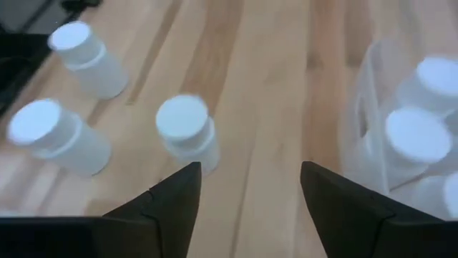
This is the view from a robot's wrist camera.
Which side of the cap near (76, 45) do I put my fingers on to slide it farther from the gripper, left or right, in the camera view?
right
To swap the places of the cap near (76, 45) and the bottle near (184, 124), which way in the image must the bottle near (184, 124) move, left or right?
left
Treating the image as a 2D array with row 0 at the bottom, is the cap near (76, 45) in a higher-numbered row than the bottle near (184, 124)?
yes
